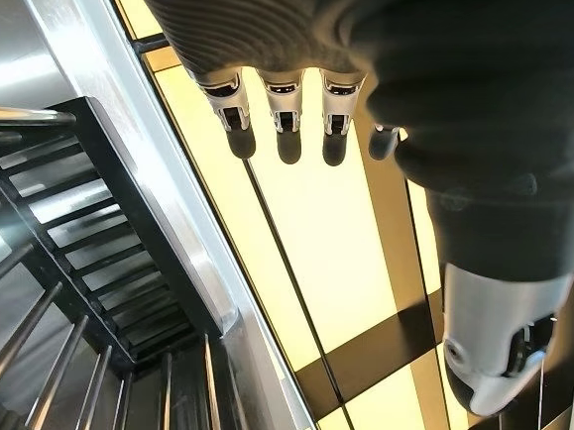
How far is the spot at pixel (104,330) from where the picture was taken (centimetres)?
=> 30.2
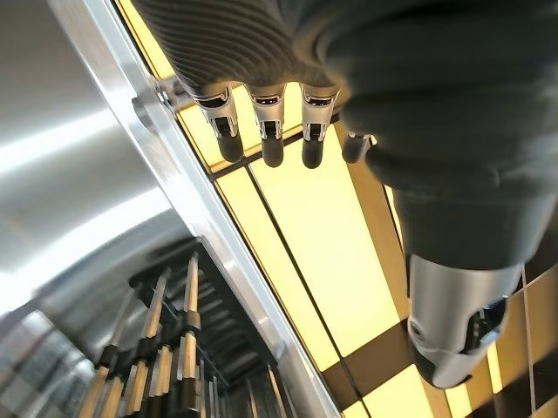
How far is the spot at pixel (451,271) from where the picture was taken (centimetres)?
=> 6.8
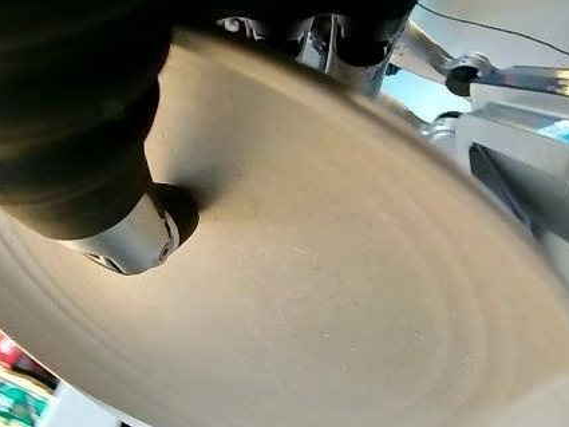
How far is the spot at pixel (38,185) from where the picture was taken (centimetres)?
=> 6.1
